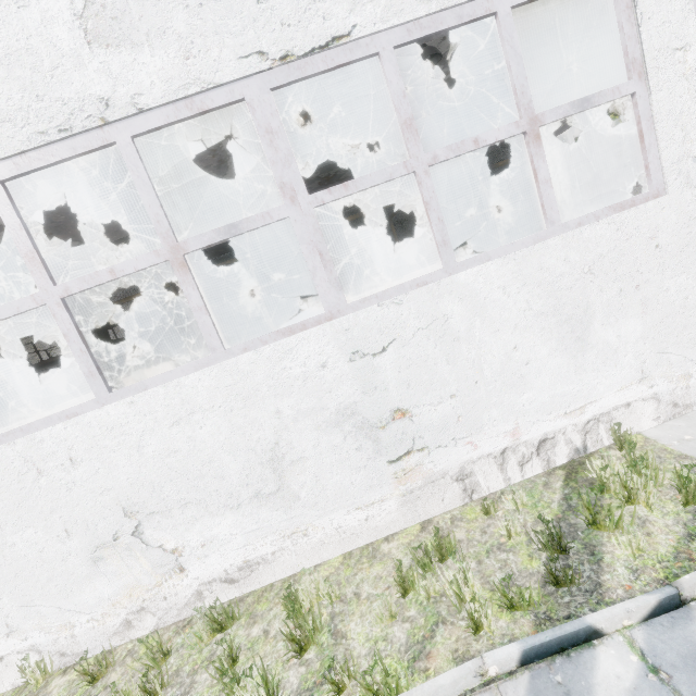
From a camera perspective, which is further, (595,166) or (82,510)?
(595,166)

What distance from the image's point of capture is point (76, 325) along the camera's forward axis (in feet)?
11.8

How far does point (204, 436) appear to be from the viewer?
151 inches

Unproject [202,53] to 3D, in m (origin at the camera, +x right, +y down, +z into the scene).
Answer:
(-1.37, -2.78, 3.29)

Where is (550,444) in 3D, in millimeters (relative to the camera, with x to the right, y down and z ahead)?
(2513, 1193, 4312)

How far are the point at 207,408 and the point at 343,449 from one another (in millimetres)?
1587

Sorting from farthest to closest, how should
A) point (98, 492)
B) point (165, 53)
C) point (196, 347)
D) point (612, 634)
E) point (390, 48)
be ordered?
point (196, 347)
point (98, 492)
point (390, 48)
point (165, 53)
point (612, 634)

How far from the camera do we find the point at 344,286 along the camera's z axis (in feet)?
71.4

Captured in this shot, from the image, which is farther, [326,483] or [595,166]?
[595,166]

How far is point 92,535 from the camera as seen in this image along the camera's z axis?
3879 mm

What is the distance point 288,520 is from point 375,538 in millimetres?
1092

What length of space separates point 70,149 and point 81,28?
1.04 m

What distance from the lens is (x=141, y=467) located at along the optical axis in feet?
12.5

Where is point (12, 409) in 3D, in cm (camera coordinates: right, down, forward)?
(-941, 172, 976)

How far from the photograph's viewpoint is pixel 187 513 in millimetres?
3957

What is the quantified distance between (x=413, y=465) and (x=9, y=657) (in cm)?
514

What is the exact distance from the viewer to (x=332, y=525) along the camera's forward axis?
4.17m

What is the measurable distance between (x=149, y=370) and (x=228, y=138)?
12.0 metres

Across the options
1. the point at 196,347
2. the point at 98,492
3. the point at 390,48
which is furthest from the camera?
the point at 196,347

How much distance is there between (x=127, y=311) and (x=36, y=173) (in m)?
19.9

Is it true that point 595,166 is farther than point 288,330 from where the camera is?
Yes

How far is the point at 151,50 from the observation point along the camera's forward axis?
10.6 ft

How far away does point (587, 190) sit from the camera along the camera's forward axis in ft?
86.3
